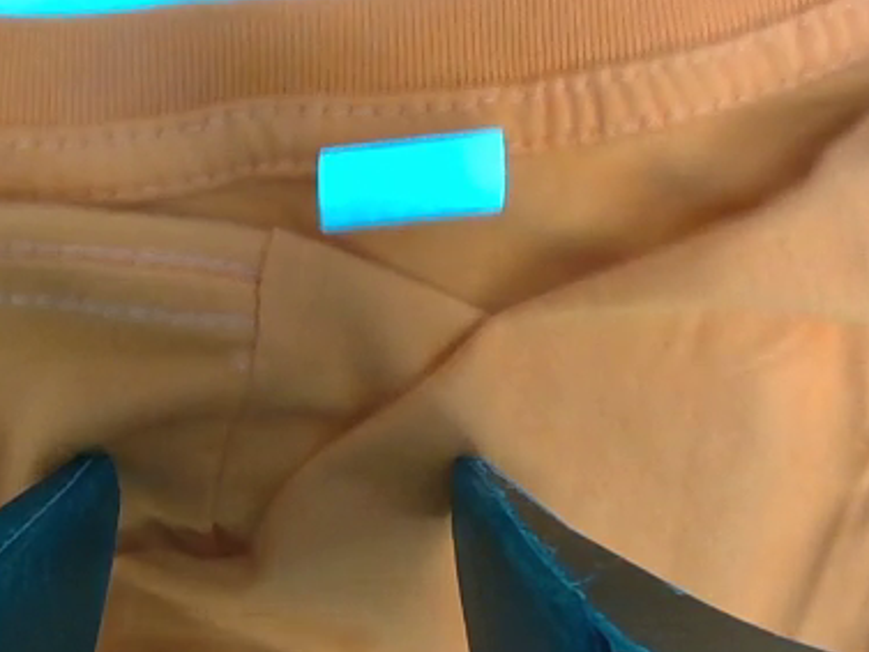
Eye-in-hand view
**Question:** Going by the picture alone, is the collar near 501,8 up or down from the white label near 413,180? One word.
**Answer:** up

**Question:** Can you say whether the white label near 413,180 must move left to come in line with the gripper, which is not moving?
**Answer:** yes

**Question:** Is rightward gripper motion going to take it toward the collar near 501,8?
**Answer:** yes

